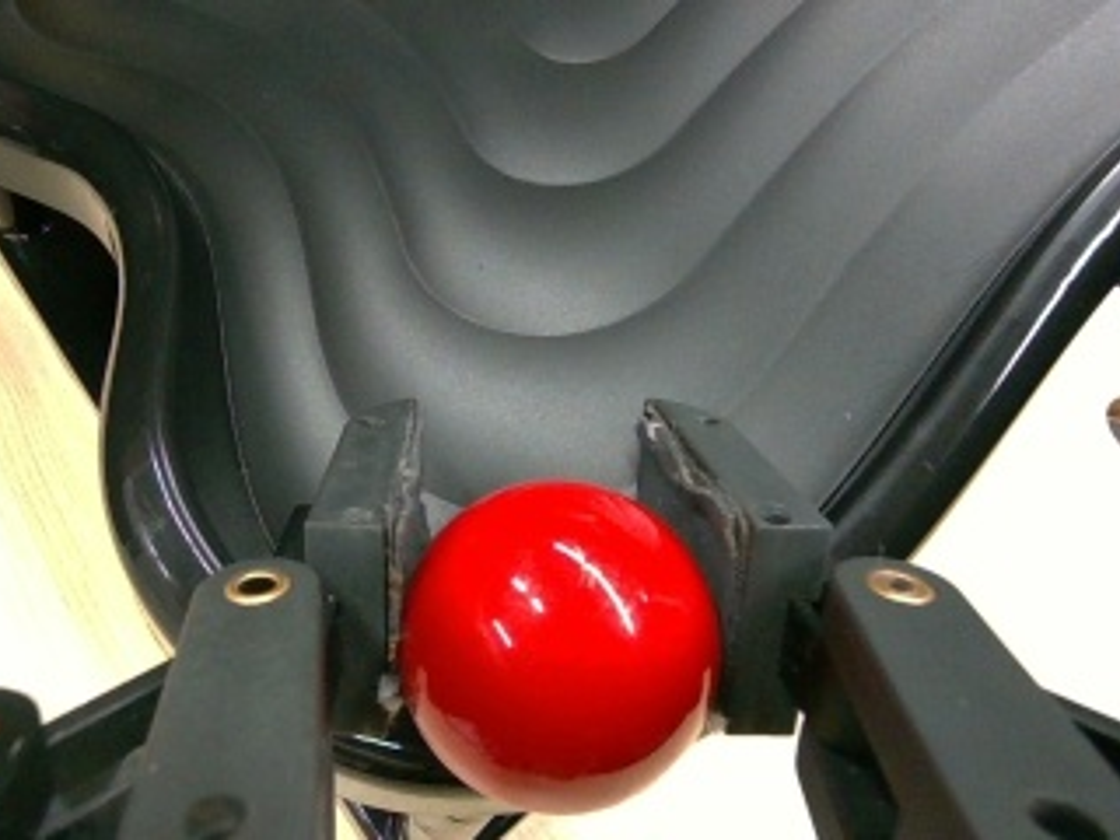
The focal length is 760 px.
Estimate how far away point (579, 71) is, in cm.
17.5
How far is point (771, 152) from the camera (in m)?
0.156
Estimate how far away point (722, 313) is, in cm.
14.1
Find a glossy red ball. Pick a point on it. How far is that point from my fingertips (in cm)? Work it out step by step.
Where the fingertips would meet: at (524, 464), depth ≈ 11.2 cm
Glossy red ball: at (558, 645), depth ≈ 6.9 cm
Ahead = object depth - fingertip depth = 6.9 - 11.2 = -4.3 cm
Right of the fingertips ≈ 0.0 cm
Down from the fingertips ≈ 1.4 cm
Distance = sqrt(ahead^2 + right^2 + down^2) = sqrt((-4.3)^2 + 0.0^2 + 1.4^2) = 4.5 cm
